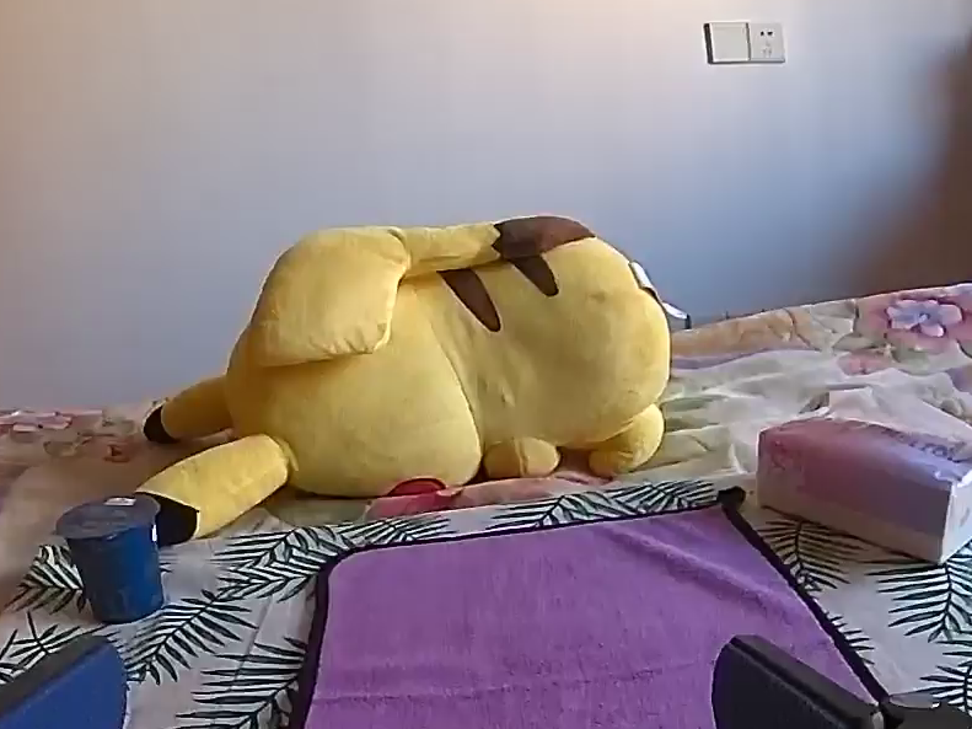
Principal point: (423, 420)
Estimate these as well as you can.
**Question:** Please state where the blue cup is relative to the camera as three numbers (x, y, z) in inches, using axes x forward, y left, z up.
**Answer:** 21.3, 7.6, -3.1

**Question:** Relative to the camera, where is the yellow plush toy? Axes are x forward, y left, z up; units are inches.
**Answer:** 29.8, -0.9, 2.1

**Question:** x, y, z in inches of the tissue pack relative to the camera (x forward, y left, z up)?
**Answer:** 21.1, -11.3, -1.3

